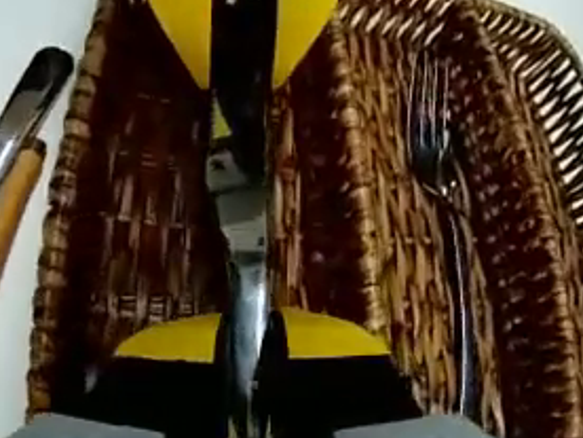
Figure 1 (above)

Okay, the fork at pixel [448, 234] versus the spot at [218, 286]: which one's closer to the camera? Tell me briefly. The spot at [218, 286], by the look of it.
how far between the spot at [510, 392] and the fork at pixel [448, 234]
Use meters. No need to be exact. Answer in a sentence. The distance is about 0.08 meters.
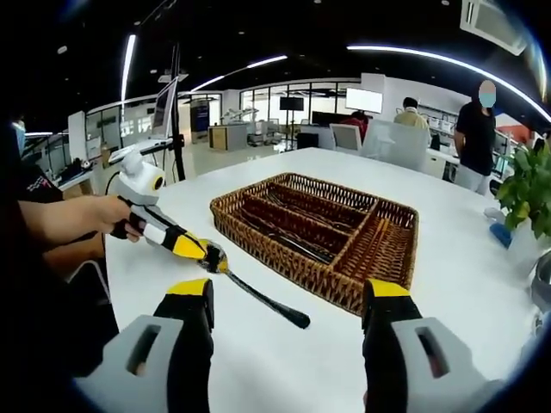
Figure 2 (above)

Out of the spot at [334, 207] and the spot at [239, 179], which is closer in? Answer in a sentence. The spot at [334, 207] is closer.
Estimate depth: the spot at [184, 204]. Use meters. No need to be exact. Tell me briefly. Estimated at 0.43 meters.
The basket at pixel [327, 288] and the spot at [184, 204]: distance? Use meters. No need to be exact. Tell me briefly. About 0.41 meters, straight-line.
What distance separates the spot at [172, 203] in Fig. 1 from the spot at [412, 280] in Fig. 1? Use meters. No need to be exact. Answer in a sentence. I get 0.10 meters.
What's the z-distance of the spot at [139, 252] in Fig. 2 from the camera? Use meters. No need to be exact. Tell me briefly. About 0.25 meters from the camera.
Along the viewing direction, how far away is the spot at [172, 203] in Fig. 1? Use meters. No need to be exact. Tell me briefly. Roughly 0.16 meters from the viewpoint.
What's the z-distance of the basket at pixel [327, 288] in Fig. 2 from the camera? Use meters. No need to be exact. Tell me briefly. Maybe 0.20 meters.
